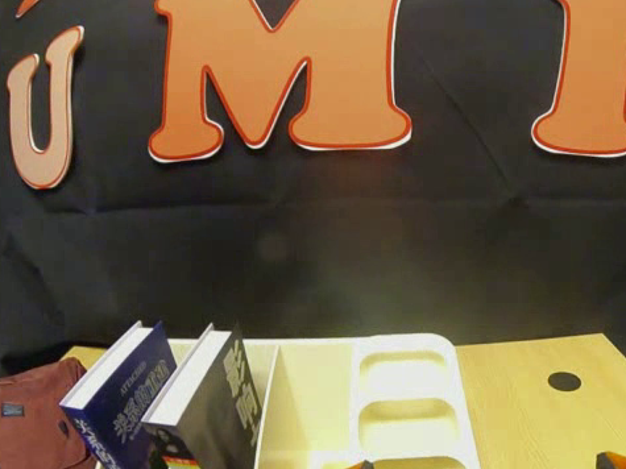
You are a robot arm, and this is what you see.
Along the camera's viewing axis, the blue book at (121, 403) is 307 mm out.
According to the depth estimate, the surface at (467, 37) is 436 mm from the camera.
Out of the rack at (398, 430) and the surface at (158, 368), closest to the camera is the rack at (398, 430).
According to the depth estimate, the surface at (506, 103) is 457 mm from the camera.
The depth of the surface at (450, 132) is 485 mm.
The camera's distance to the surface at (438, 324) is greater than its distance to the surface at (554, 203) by 118 mm.
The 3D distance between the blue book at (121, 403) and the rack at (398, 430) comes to 242 mm.
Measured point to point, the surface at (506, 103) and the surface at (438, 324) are 383 mm apart.
